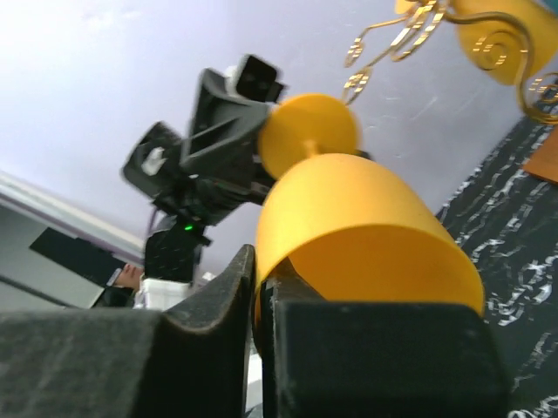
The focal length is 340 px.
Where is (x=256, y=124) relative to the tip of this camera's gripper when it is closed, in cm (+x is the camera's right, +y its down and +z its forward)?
(-0.7, -7.5, 7.5)

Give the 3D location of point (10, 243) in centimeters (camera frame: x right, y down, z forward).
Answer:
(-194.1, 22.4, 244.1)

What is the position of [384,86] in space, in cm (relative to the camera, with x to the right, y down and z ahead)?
(18.7, -22.5, 61.1)

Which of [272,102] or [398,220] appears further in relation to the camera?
[272,102]

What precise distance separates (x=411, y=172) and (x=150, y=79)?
52.5 centimetres

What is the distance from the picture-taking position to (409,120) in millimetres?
636

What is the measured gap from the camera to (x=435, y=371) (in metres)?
0.030

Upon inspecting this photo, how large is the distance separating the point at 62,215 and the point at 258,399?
1.757 ft

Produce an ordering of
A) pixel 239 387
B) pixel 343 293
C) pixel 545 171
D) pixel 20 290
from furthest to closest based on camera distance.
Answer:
pixel 20 290 > pixel 545 171 > pixel 343 293 > pixel 239 387

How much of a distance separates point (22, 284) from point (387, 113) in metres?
2.706

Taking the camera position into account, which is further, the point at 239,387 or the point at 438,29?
the point at 438,29

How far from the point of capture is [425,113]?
0.631 meters

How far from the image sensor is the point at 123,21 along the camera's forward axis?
57.4 centimetres

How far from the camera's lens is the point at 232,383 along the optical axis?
6.6 centimetres

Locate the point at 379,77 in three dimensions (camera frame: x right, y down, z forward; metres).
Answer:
(0.177, -0.240, 0.605)

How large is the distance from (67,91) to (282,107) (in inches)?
22.37

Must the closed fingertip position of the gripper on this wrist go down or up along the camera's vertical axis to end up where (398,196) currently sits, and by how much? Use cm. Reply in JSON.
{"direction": "up", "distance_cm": 2.2}

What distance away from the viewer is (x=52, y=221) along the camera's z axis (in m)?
0.693

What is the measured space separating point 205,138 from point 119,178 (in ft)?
1.656

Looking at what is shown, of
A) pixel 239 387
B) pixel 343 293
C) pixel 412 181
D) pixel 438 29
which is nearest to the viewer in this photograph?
pixel 239 387

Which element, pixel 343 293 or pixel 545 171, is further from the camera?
pixel 545 171

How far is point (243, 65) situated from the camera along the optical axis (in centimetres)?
34.1

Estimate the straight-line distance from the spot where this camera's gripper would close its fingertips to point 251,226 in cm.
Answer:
58.9

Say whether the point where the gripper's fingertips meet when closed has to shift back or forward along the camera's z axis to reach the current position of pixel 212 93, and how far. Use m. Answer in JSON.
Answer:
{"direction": "forward", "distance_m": 0.129}

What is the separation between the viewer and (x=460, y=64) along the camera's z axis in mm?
593

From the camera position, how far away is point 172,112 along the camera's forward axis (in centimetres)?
63.6

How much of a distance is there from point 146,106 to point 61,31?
0.178 m
